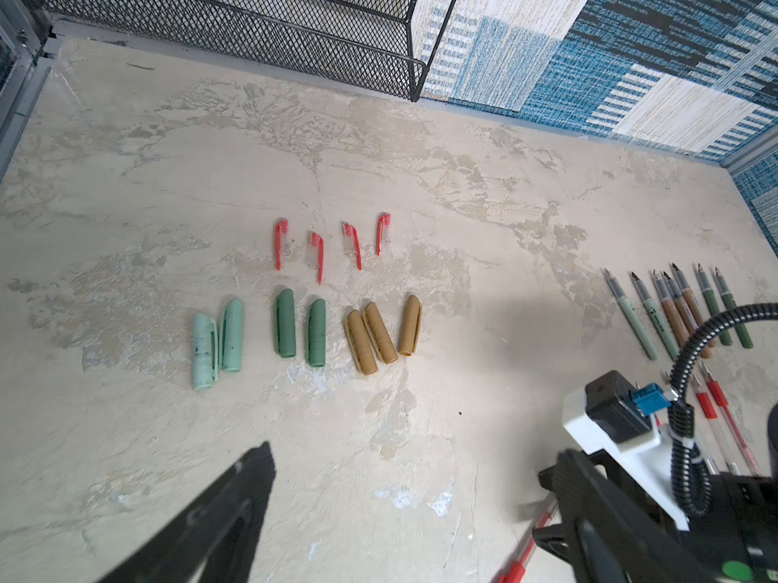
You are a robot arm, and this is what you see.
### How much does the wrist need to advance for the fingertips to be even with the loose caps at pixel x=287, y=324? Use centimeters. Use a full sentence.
Along the gripper's pointing direction, the loose caps at pixel x=287, y=324 lies ahead of the fingertips by 18.3 centimeters.

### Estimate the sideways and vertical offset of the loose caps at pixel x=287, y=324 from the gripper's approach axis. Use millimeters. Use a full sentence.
Move the gripper 108 millimeters to the left and 73 millimeters down.

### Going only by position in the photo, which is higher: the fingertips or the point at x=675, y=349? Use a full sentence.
The point at x=675, y=349 is higher in the photo.

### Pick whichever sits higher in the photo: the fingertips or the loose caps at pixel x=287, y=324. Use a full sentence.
In the photo, the loose caps at pixel x=287, y=324 appears higher than the fingertips.

